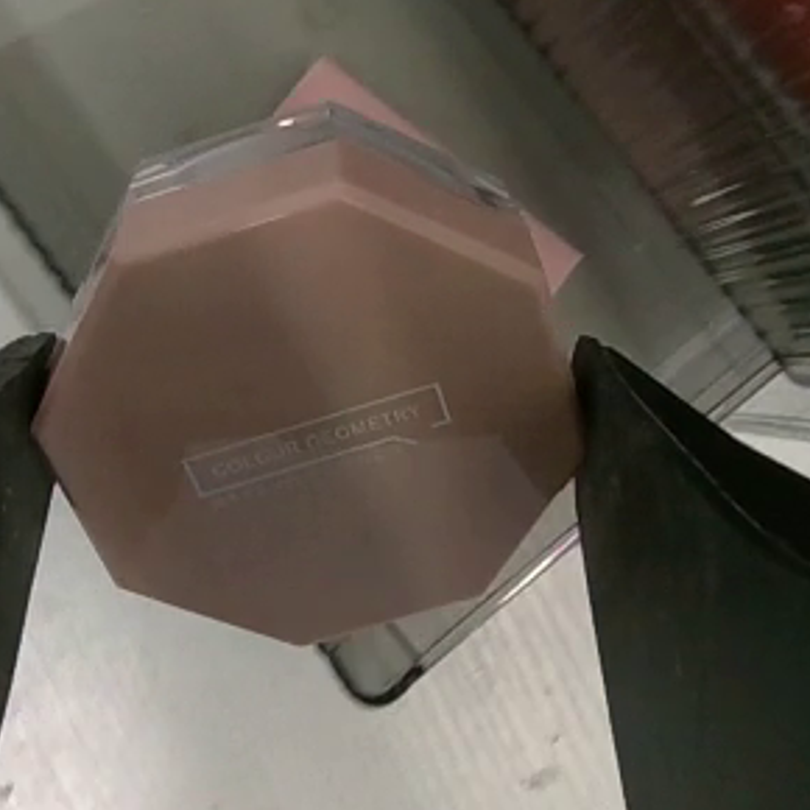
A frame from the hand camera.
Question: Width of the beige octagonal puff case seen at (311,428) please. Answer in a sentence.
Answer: In reality, the beige octagonal puff case seen at (311,428) is 6.1 centimeters wide.

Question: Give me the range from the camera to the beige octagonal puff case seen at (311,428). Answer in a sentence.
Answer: From the viewpoint of this photo, the beige octagonal puff case seen at (311,428) is 12.7 centimeters away.

